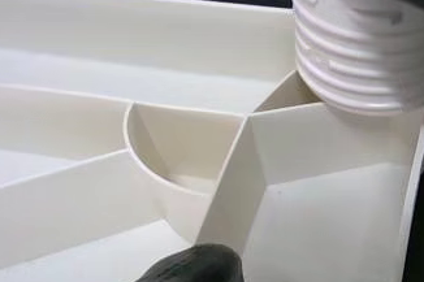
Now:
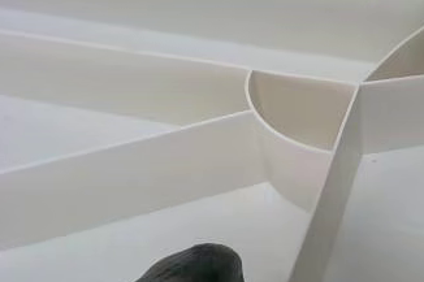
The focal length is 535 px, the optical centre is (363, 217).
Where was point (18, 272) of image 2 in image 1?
out of view
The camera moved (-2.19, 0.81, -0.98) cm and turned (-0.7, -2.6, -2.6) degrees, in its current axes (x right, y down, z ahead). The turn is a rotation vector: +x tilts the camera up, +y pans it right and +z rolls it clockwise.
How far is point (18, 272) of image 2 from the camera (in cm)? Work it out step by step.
Same point in image 1: out of view, so can't triangulate
Depth ~ 18.6 cm
